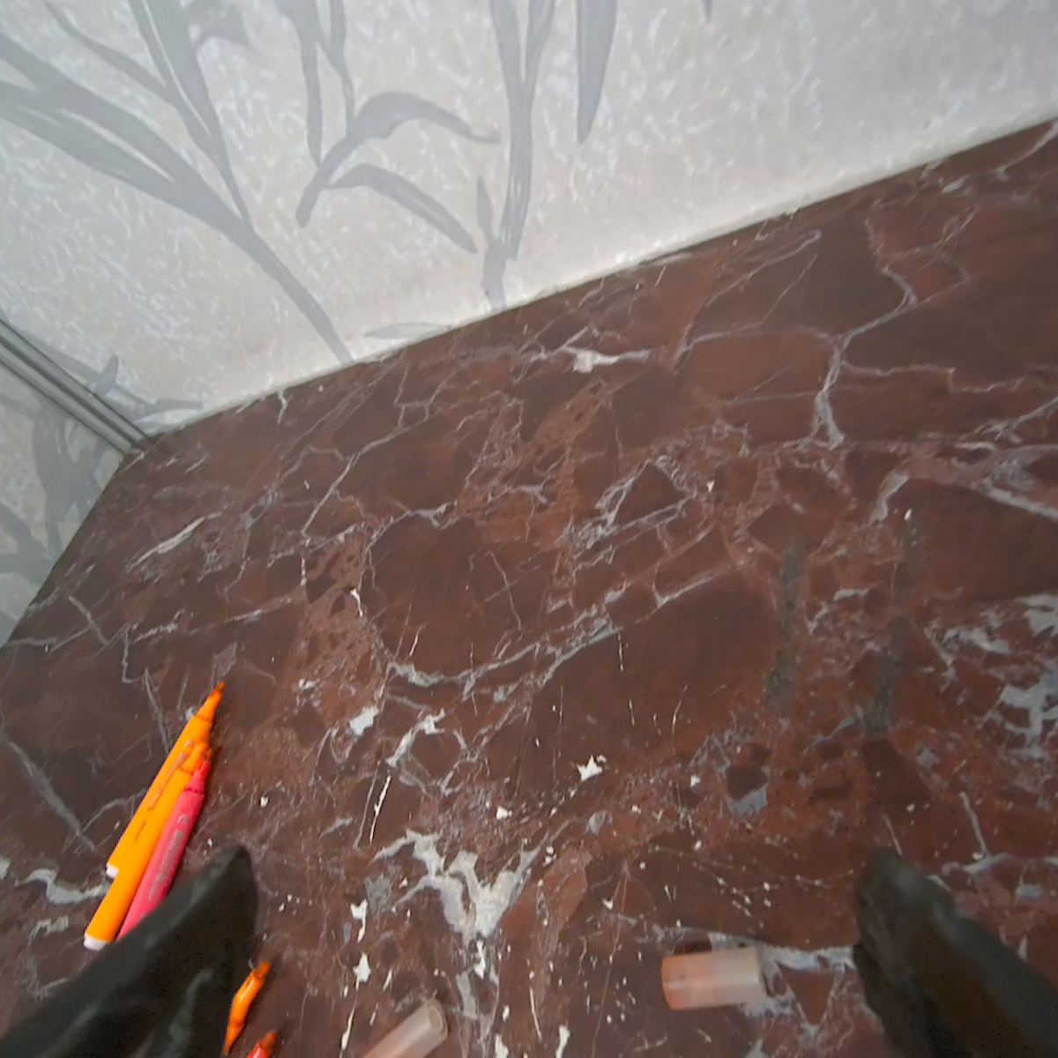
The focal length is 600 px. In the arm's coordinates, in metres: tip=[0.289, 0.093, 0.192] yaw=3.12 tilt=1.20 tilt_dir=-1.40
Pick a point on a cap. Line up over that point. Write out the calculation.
Cap: at (714, 979)
Where the gripper would land: (751, 973)
Gap right in the image ≈ -0.014 m
Gap up in the image ≈ -0.001 m
Image right, in the arm's axes = (cos(yaw), sin(yaw)) = (cos(3.12), sin(3.12)) = (-1.000, 0.022)
Image up, in the arm's axes = (-sin(yaw), cos(yaw)) = (-0.022, -1.000)
Move = gap right × image right + gap up × image up = -0.014 × (-1.000, 0.022) + (-0.001) × (-0.022, -1.000) = (0.014, 0.001) m
New position = tip + move = (0.289, 0.093) + (0.014, 0.001) = (0.303, 0.094) m
Length of the move = √(0.014² + 0.001²) = 0.014 m
Lined up before moving (within 0.02 m)? 0.014 < 0.02, so yes
